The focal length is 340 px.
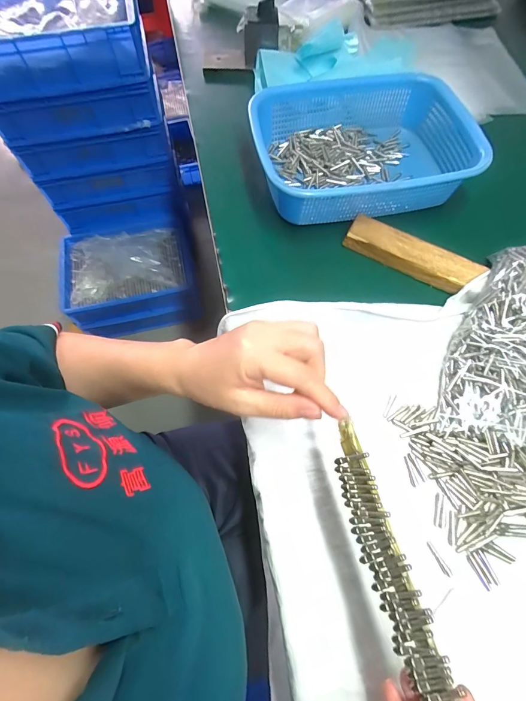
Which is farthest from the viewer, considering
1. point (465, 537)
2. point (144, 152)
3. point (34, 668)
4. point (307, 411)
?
point (144, 152)

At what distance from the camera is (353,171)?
0.493 meters

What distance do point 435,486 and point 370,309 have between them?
0.200 m

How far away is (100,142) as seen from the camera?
0.903 metres

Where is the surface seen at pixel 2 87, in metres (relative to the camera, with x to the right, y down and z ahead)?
(-0.581, -0.586, 0.764)

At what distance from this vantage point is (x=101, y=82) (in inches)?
30.85

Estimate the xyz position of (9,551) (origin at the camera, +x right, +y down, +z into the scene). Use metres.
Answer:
(-0.116, 0.092, 0.157)

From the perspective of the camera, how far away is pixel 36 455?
0.188 metres

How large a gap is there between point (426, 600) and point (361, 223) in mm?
399

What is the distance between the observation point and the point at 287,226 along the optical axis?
47.3cm

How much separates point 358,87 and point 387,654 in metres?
0.645

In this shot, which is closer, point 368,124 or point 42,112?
point 368,124

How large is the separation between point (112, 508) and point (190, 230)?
1119mm

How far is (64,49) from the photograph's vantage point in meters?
0.725

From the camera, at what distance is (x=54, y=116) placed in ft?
2.731

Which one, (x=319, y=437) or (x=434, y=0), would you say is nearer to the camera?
(x=319, y=437)

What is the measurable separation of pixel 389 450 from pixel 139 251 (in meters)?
0.984

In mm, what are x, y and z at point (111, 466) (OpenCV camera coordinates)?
(-95, 73, 215)

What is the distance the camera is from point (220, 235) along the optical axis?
459 millimetres

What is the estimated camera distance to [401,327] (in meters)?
0.403

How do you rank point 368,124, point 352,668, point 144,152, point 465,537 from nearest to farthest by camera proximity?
point 352,668 < point 465,537 < point 368,124 < point 144,152

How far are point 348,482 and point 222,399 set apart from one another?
112 millimetres

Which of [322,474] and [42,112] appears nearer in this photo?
[322,474]
